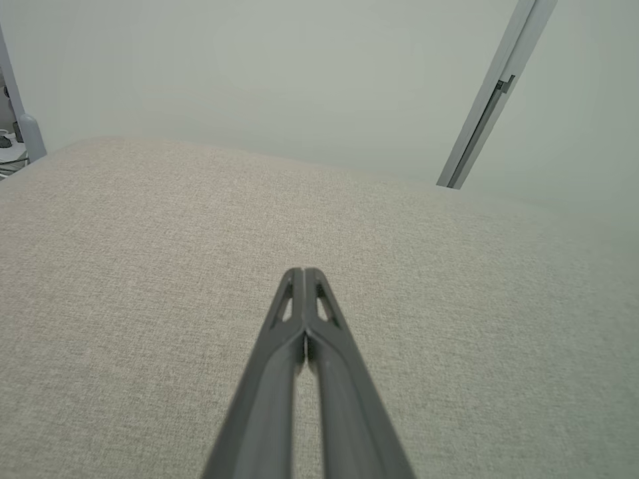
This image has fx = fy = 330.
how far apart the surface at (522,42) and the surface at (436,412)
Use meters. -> Straight line: 0.733 m.
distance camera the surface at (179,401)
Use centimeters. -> Close to 17.2 cm.
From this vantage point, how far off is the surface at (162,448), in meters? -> The camera is 0.154 m from the surface at (162,448).
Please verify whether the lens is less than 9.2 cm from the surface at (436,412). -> No
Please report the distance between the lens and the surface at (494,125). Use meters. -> That's 0.726 m.
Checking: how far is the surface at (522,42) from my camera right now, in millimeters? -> The depth is 636 mm.
